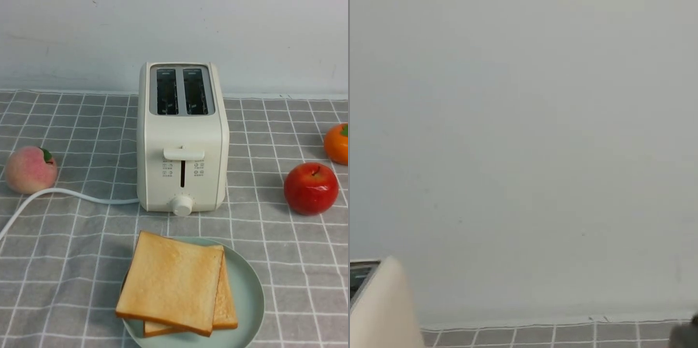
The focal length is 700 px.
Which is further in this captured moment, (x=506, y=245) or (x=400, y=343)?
(x=506, y=245)

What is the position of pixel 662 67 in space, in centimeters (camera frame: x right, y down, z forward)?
(13.8, -10.6, 73.0)

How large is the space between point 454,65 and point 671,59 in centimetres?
22.1

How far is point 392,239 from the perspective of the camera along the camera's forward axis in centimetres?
82.8

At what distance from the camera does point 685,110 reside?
741mm

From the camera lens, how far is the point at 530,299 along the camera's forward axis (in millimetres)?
827

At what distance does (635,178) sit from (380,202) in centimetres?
29.0

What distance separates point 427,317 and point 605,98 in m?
0.343

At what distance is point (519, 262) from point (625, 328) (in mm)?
137

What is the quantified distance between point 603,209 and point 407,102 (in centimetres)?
24.6

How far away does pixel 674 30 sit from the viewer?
71.7cm

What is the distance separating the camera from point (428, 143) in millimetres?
785

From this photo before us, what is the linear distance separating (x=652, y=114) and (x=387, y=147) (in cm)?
29.1

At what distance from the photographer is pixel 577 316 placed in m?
0.824

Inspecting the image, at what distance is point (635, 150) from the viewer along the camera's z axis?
75.9 cm

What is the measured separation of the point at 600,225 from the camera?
790 mm

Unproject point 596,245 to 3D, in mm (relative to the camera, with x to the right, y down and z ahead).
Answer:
(81, 80, 798)

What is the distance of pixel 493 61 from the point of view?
0.747 metres

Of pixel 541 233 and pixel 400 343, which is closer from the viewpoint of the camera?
pixel 400 343

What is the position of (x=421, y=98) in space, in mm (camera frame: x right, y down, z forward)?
(-111, -83, 769)

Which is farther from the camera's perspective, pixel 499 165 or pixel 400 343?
pixel 499 165
